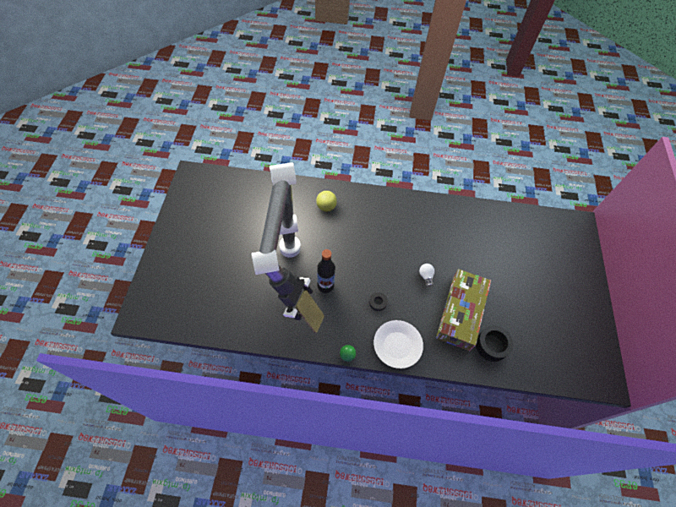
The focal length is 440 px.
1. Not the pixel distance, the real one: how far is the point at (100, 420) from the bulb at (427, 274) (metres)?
1.57 metres
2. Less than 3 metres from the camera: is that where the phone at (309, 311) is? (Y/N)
Y
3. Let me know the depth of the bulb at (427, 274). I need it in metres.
1.57 metres
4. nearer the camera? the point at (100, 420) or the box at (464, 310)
The box at (464, 310)
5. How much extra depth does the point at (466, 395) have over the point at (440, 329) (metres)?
0.61 metres
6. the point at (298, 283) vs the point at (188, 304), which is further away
The point at (188, 304)
